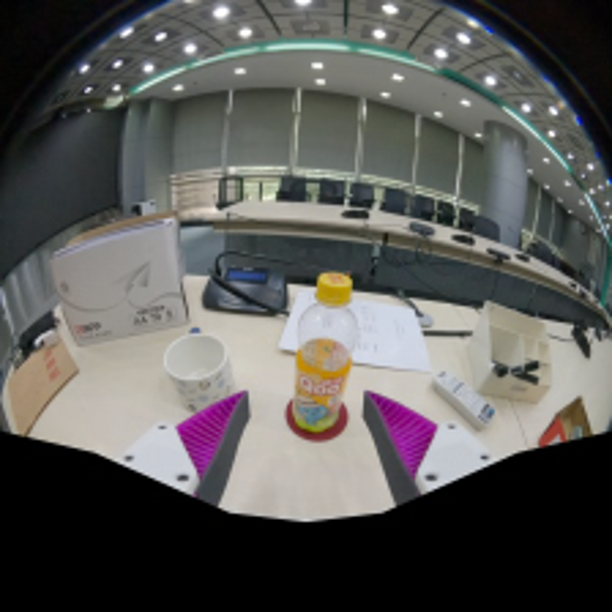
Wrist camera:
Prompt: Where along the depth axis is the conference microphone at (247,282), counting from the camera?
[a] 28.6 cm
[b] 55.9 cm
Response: b

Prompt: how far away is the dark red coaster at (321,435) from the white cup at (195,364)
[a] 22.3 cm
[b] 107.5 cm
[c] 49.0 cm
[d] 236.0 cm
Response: a

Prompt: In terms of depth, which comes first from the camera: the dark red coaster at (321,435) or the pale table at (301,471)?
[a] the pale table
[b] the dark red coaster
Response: a

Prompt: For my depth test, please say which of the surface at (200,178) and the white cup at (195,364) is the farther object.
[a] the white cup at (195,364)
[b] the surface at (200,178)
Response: b

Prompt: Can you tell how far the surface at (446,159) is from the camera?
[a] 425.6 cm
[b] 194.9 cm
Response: a

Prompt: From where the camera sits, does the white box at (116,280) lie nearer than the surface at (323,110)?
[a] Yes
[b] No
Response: a

